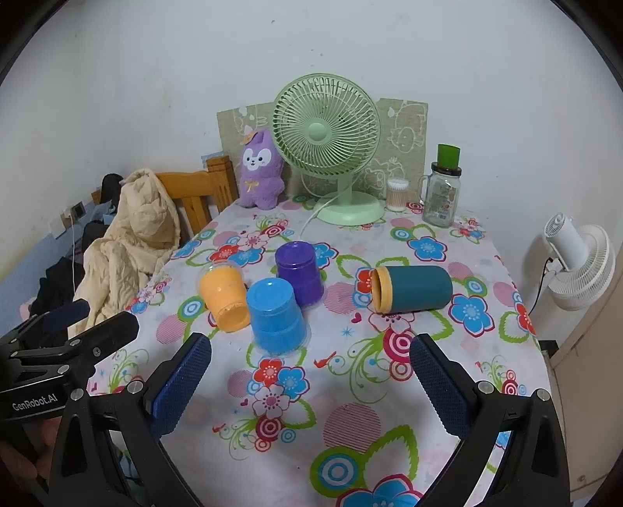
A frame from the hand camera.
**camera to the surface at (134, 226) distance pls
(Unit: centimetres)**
62.3 centimetres

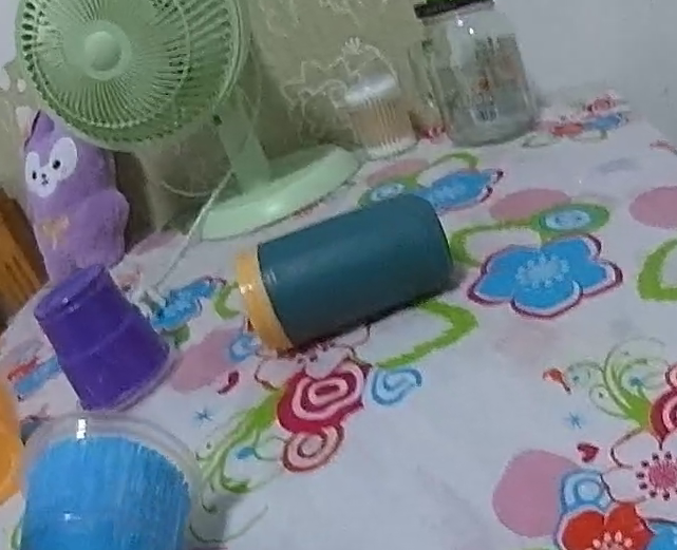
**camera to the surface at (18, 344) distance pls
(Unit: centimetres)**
63.5 centimetres

